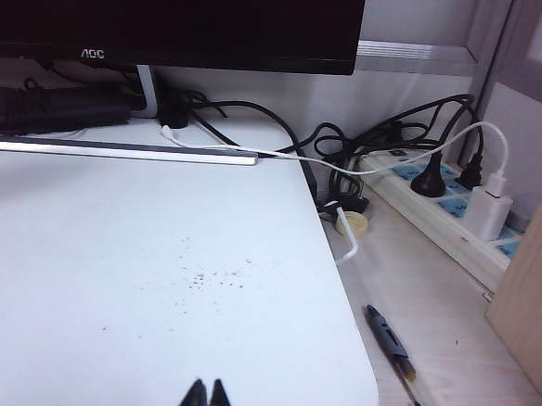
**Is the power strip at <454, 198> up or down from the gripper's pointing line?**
down

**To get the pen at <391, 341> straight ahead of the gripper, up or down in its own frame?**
down

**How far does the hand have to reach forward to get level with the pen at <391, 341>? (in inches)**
6.1

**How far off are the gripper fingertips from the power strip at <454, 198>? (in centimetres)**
42.8

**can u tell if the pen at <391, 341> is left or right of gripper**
right

